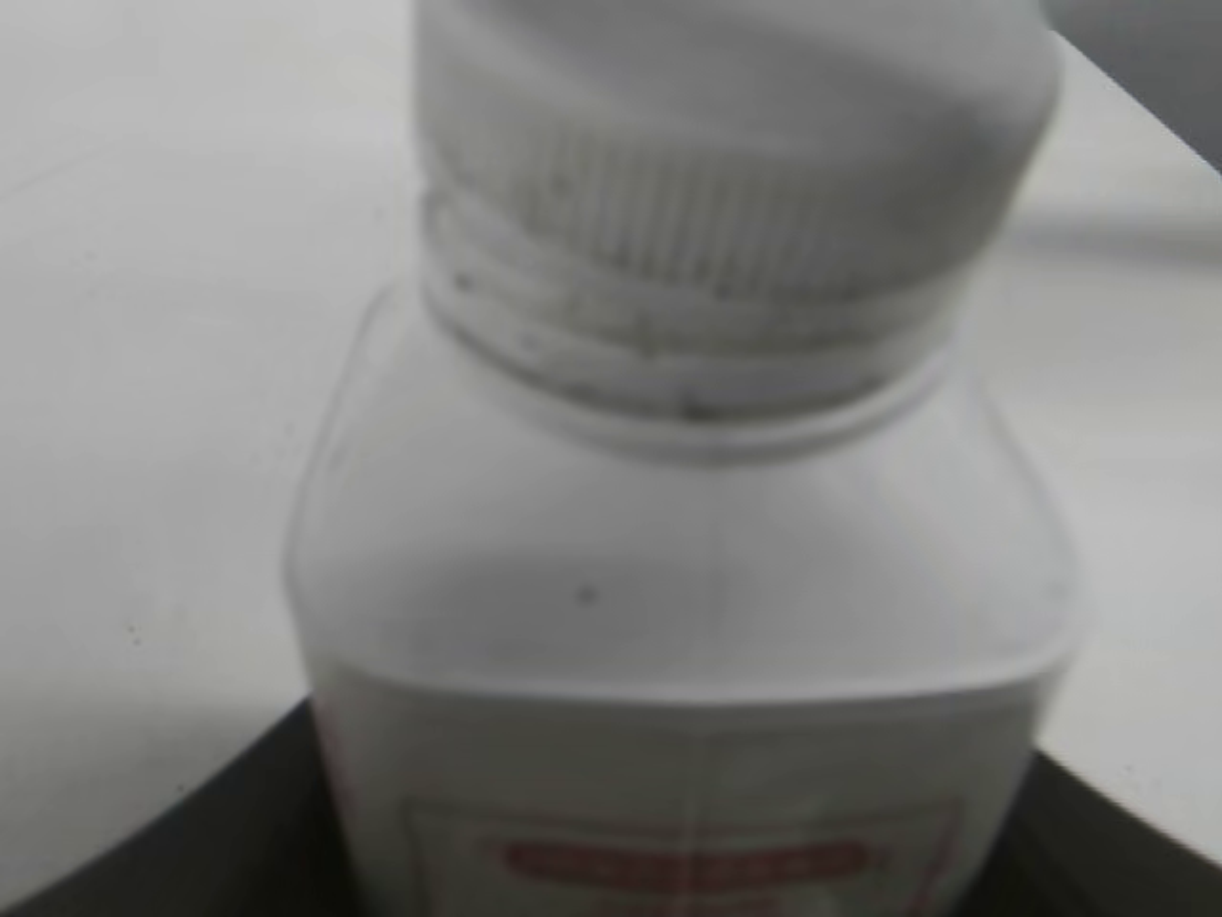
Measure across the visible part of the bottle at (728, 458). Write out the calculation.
Physical size ≈ 16.9 cm
Endpoints: (316, 458), (1018, 458)
Apparent size = 1018 − 316 = 702 px
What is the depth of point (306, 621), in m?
0.18
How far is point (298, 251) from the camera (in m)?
0.29
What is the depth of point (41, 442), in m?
0.22
